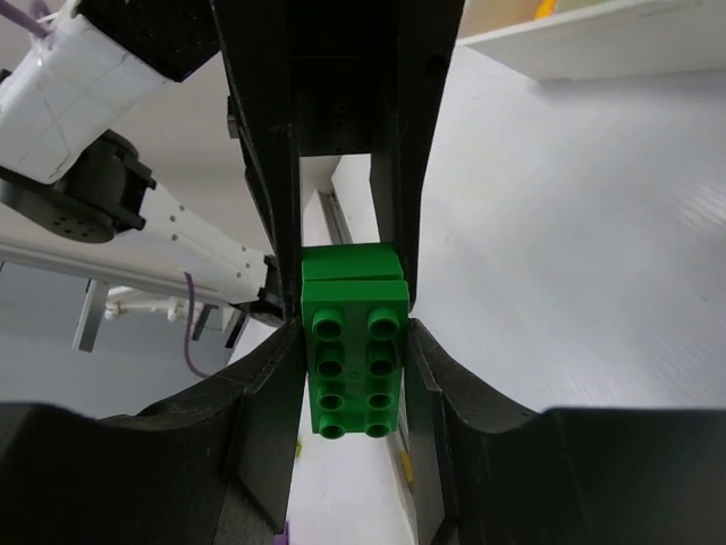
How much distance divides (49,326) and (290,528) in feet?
6.672

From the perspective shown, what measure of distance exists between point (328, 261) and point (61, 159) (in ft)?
0.978

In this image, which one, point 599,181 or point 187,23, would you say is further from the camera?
point 599,181

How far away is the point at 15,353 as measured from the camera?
1978 mm

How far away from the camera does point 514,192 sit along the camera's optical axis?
16.28 inches

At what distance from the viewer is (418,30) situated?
0.135 metres

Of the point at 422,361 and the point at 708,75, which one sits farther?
the point at 708,75

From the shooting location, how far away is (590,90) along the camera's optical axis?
366 millimetres

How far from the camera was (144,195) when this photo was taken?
436mm

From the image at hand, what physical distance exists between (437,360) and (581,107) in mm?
349

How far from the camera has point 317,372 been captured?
0.139m

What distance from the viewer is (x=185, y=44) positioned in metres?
0.229

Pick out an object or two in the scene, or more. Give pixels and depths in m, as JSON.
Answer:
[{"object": "studded brick", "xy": [353, 363], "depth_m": 0.142}]

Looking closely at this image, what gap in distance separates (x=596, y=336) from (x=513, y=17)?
29.5cm

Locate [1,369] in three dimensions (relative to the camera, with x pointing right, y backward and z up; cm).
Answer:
(-163.0, -193.2, -44.0)

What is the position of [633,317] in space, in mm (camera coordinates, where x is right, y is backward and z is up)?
(170, -288, -31)

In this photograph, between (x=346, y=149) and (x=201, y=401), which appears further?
(x=346, y=149)

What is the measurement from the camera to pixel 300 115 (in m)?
0.178
